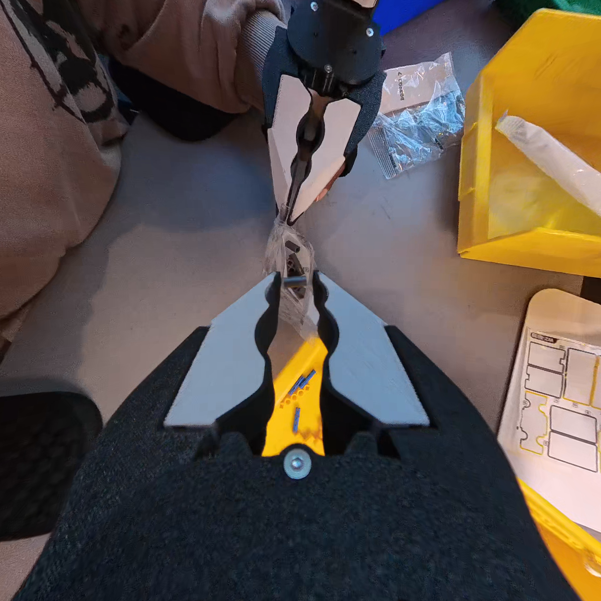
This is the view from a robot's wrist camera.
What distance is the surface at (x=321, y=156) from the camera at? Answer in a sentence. Seen from the camera, the surface at (x=321, y=156) lies at a depth of 7.5 inches.
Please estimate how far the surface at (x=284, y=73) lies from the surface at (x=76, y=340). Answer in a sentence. The estimated distance from the surface at (x=76, y=340) to the surface at (x=284, y=73) is 12.9 inches.
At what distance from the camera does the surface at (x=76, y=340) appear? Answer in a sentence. The distance from the camera to the surface at (x=76, y=340) is 10.9 inches.
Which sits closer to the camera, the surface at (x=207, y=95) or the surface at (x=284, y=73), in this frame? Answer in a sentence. Of the two, the surface at (x=207, y=95) and the surface at (x=284, y=73), the one nearest the camera is the surface at (x=284, y=73).
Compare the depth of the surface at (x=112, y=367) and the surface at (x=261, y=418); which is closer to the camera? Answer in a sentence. When the surface at (x=112, y=367) and the surface at (x=261, y=418) are compared by distance to the camera, the closer is the surface at (x=261, y=418).
